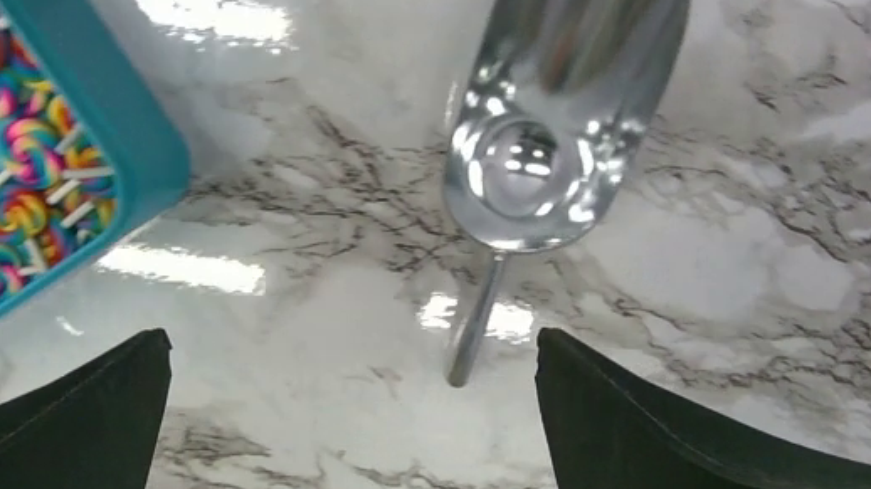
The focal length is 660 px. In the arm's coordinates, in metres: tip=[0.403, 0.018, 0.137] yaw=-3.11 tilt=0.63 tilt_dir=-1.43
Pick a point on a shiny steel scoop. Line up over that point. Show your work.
Shiny steel scoop: at (587, 21)
Spot straight below the gripper: (385, 233)
Gap right in the picture ≈ 0.068 m
Gap up in the picture ≈ 0.077 m
Picture right, in the arm's axes = (cos(yaw), sin(yaw)) = (cos(-3.11), sin(-3.11)) = (-1.000, -0.032)
Picture up, in the arm's axes = (-sin(yaw), cos(yaw)) = (0.032, -1.000)
Move = gap right × picture right + gap up × picture up = 0.068 × (-1.000, -0.032) + 0.077 × (0.032, -1.000) = (-0.066, -0.079) m
Goal = tip + move = (0.403, 0.018) + (-0.066, -0.079) = (0.337, -0.061) m
Length of the move = √((-0.066)² + (-0.079)²) = 0.103 m
Lined up before the move (within 0.02 m)? 0.103 ≥ 0.02, so no
